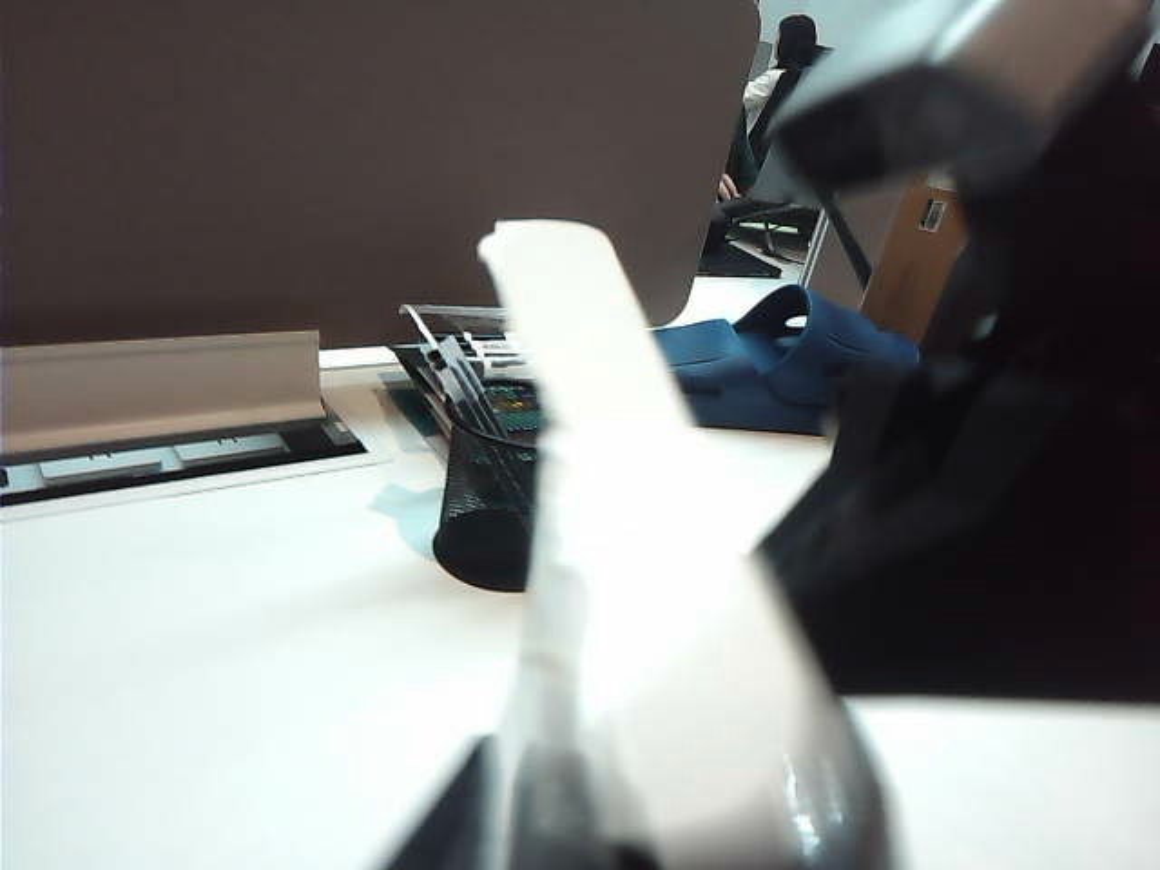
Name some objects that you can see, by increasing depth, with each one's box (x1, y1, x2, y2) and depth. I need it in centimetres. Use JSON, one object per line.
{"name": "black mesh pen holder", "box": [433, 410, 536, 591], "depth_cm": 49.3}
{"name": "brown desk divider", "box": [0, 0, 758, 346], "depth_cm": 55.4}
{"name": "blue clog shoe", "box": [654, 285, 919, 435], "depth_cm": 73.2}
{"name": "brown wooden cabinet", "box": [861, 179, 968, 343], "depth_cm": 80.5}
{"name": "black office chair", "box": [710, 47, 830, 256], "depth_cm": 146.9}

